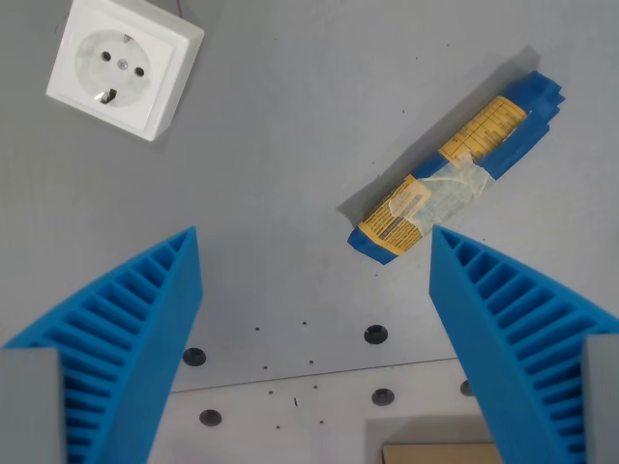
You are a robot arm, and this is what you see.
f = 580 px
Input: Who's farther from the camera here, the grey tabletop located at 280,174 or the point at 162,434?
[A] the point at 162,434
[B] the grey tabletop located at 280,174
Output: A
Input: Who's farther from the camera here, the point at 316,212 or the square white plastic socket located at 125,64?
[A] the point at 316,212
[B] the square white plastic socket located at 125,64
Output: A
Input: Who's farther from the camera here, the point at 578,227 or the point at 126,64?
[A] the point at 578,227
[B] the point at 126,64
Output: A
Input: Who's farther from the camera here, the point at 167,414 or the point at 14,112?
[A] the point at 14,112
[B] the point at 167,414
Output: B
Input: camera to the point at 396,139 distance pls
[A] 260 millimeters
[B] 559 millimeters
[C] 381 millimeters
Output: C
Input: The grey tabletop located at 280,174 to the point at 396,139, how far?
[A] 44 millimeters
[B] 24 millimeters
[C] 13 millimeters
[D] 79 millimeters
Output: D
Input: Checking: how far is the square white plastic socket located at 125,64 from the point at 167,414?
[A] 134 millimeters
[B] 283 millimeters
[C] 599 millimeters
[D] 63 millimeters
Output: B
